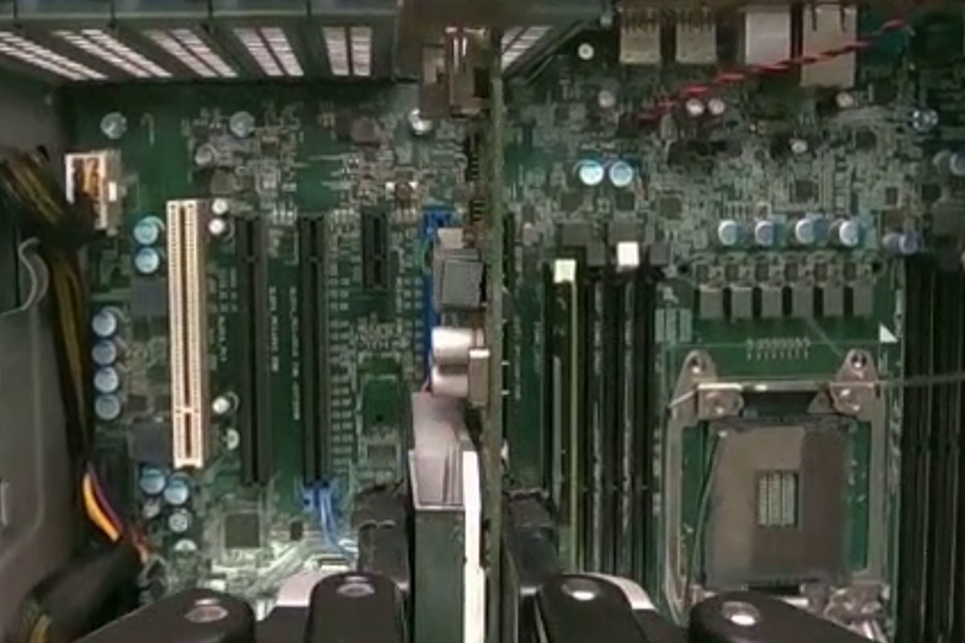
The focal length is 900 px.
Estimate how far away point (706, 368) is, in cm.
30.1
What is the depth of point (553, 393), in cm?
29.9
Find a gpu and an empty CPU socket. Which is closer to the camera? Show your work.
Gpu: at (452, 479), depth: about 14.0 cm
Empty CPU socket: at (783, 489), depth: about 30.4 cm
Depths: 14.0 < 30.4
Answer: gpu
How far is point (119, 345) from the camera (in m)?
0.294
